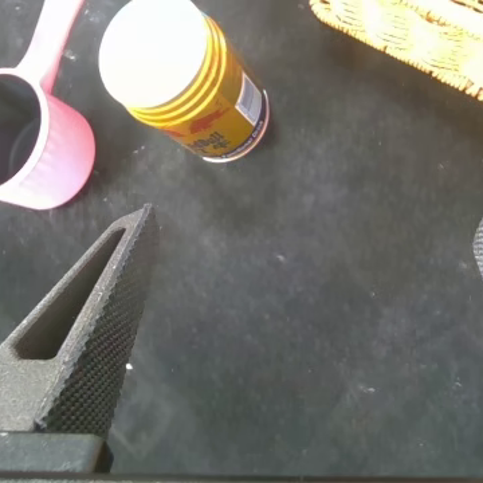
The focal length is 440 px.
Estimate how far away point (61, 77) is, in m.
0.342
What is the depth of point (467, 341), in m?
0.240
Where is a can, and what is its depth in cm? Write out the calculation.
Location: (181, 81)
Edge pixels: (143, 122), (226, 40)
Size in pixels = sqrt((226 - 143)^2 + (122 - 40)^2) = 117 px
Real size ≈ 5.9 cm
Depth = focal length * real size / size in pixels = 440 * 5.9 / 117 = 22.2 cm
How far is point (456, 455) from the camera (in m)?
0.237
